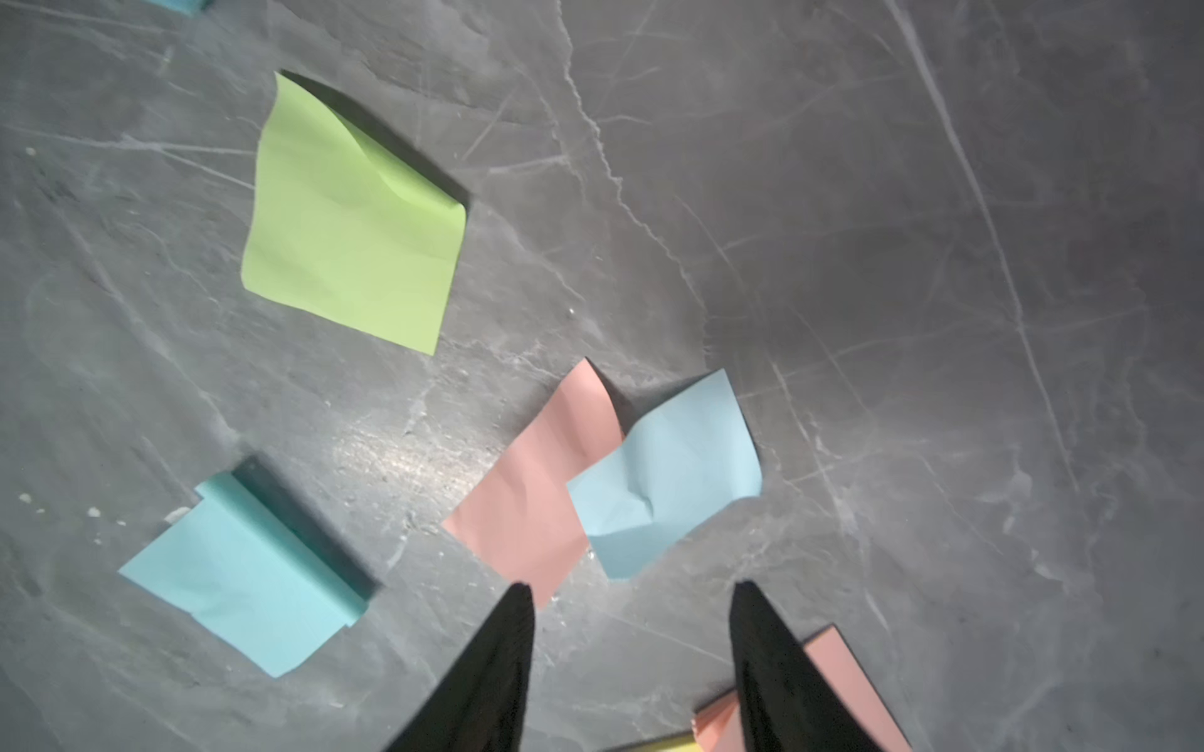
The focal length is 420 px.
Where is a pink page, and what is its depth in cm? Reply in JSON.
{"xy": [516, 523], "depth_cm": 15.7}
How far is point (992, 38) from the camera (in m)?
0.15
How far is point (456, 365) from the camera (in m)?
0.17
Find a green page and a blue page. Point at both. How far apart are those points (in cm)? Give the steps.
Green page: at (357, 233), depth ≈ 15.8 cm
Blue page: at (683, 465), depth ≈ 16.5 cm
Offset in the image plane ≈ 14.9 cm
Depth offset = 16.5 - 15.8 = 0.7 cm
Straight-line distance = √(offset in the image plane² + depth offset²) = √(14.9² + 0.7²) = 14.9 cm
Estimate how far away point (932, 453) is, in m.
0.17
